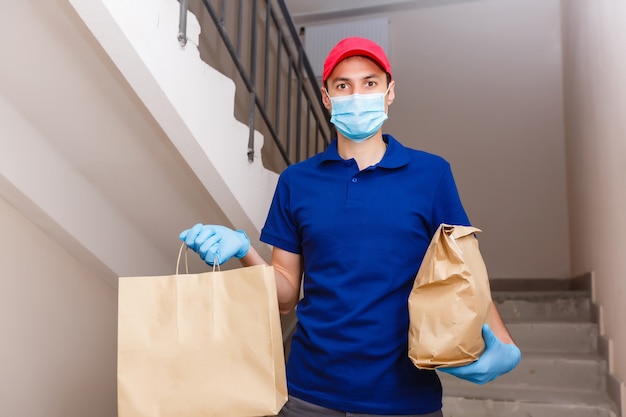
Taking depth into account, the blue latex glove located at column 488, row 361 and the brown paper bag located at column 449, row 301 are 0.6 feet apart.
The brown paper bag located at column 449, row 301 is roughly 0.6 feet across.
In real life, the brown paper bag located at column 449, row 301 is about 1.1 feet long.
